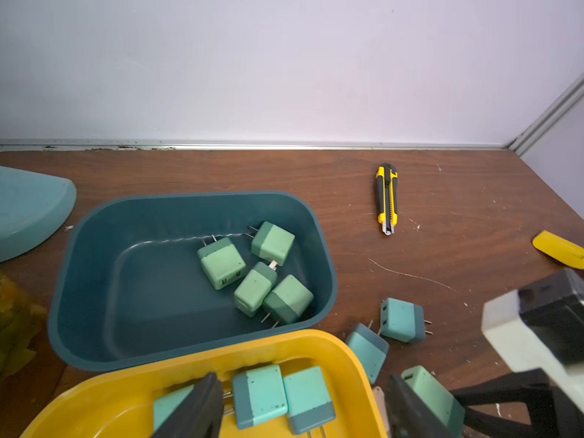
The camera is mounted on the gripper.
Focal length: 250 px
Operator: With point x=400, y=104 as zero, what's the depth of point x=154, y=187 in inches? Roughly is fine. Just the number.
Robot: -6
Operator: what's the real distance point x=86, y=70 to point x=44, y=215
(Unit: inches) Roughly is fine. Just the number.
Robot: 8
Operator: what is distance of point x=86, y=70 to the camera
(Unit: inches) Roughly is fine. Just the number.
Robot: 14
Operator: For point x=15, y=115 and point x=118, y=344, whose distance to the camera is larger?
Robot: point x=15, y=115
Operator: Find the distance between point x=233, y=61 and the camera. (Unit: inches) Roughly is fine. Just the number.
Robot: 15
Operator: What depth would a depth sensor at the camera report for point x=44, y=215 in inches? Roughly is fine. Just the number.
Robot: 12
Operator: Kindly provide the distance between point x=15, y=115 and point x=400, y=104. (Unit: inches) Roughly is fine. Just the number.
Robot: 25
